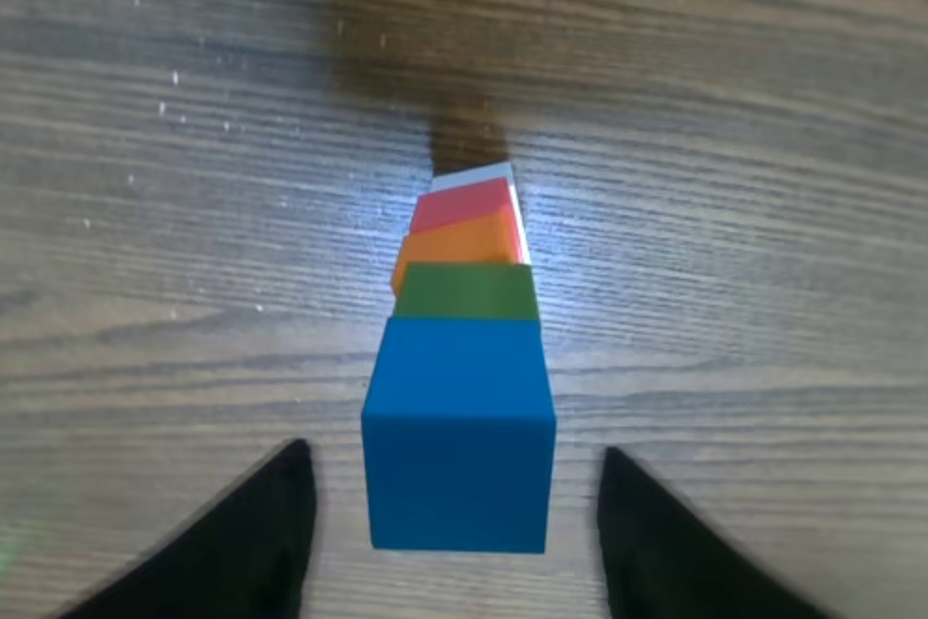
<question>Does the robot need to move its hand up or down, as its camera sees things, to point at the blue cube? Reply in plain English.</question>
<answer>In the camera picture, the vertical way to aim at the blue cube is up.</answer>
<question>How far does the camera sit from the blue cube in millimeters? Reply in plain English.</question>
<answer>The blue cube sits 80 mm from the camera.</answer>
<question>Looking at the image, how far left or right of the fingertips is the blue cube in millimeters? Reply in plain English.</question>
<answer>Laterally, the blue cube lies away from the gripper tips by 1 mm to the right.</answer>
